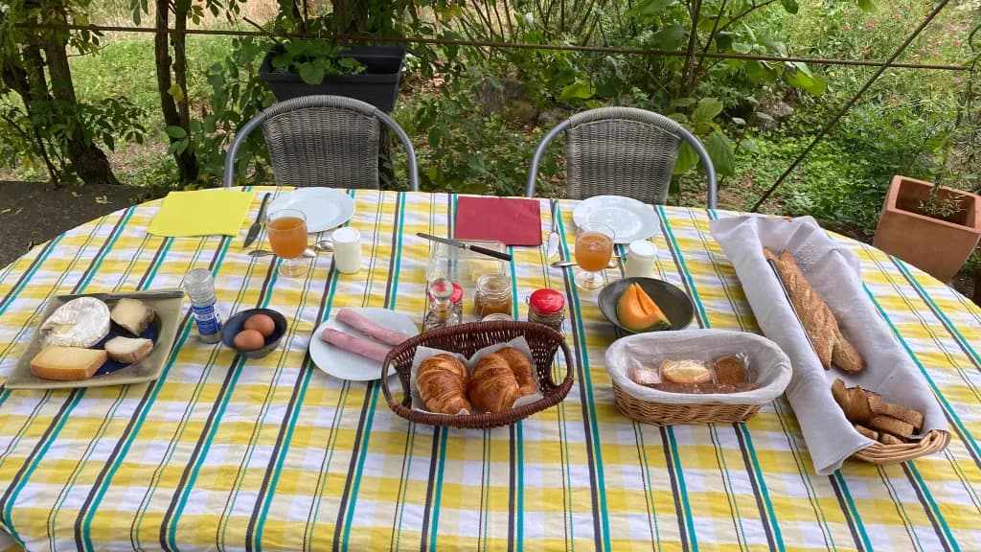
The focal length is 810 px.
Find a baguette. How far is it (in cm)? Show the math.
Location: (816, 317)
Endpoints: (765, 247), (852, 372)
Span in pixels = sqrt((852 - 765)^2 + (372 - 247)^2) = 152 px
Actual span: about 28.6 cm
Depth = focal length * actual span / span in pixels = 810 * 28.6 / 152 = 152.4 cm
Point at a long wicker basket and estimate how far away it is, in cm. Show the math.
Location: (467, 347)
Endpoints: (381, 379), (572, 360)
Span in pixels = sqrt((572 - 381)^2 + (379 - 360)^2) = 192 px
Actual span: about 33.7 cm
Depth = focal length * actual span / span in pixels = 810 * 33.7 / 192 = 142.2 cm
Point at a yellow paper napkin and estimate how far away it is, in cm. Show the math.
Location: (201, 213)
Endpoints: (150, 222), (251, 201)
Span in pixels = sqrt((251 - 150)^2 + (222 - 201)^2) = 103 px
Actual span: about 24.2 cm
Depth = focal length * actual span / span in pixels = 810 * 24.2 / 103 = 190.3 cm
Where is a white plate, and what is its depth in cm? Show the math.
Location: (350, 358)
Endpoints: (317, 366), (410, 318)
Span in pixels = sqrt((410 - 317)^2 + (366 - 318)^2) = 105 px
Actual span: about 19.3 cm
Depth = focal length * actual span / span in pixels = 810 * 19.3 / 105 = 148.9 cm
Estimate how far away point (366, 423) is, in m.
1.381
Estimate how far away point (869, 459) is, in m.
1.301
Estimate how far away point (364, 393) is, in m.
1.437
